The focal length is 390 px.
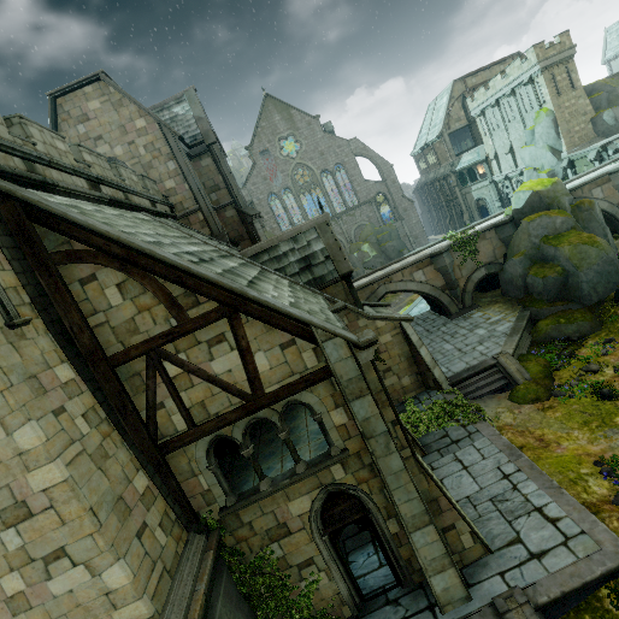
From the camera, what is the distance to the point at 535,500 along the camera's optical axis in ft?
36.7

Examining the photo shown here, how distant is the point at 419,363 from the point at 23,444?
1617cm

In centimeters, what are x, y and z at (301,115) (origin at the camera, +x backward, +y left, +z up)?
(-5598, 107, 2892)

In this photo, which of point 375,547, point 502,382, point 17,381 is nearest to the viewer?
point 17,381

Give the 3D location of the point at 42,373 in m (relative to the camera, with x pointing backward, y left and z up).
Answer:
(-7.75, 5.15, -1.23)

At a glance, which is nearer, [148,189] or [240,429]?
[240,429]

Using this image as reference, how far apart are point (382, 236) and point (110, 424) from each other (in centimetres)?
5135

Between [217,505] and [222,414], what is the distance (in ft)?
7.80

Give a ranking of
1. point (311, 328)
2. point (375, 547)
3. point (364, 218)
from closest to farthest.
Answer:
1. point (311, 328)
2. point (375, 547)
3. point (364, 218)

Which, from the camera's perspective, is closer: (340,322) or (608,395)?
(340,322)

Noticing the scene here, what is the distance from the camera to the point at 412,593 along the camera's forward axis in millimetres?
10414

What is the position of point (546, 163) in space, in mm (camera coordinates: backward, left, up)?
(-37985, -24341, 15058)

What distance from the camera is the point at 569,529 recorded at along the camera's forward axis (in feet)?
32.8

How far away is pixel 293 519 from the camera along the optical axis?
33.0 ft

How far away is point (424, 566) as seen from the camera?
9.64 m

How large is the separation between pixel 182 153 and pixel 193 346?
16.8m

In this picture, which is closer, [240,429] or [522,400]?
[240,429]

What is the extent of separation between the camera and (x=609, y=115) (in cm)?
3540

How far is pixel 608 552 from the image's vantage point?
9.12 metres

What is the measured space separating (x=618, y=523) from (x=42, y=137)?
19.4 m

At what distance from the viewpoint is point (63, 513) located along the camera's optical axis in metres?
7.09

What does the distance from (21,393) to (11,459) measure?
1.11m

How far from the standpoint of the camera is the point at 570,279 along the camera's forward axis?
69.9ft
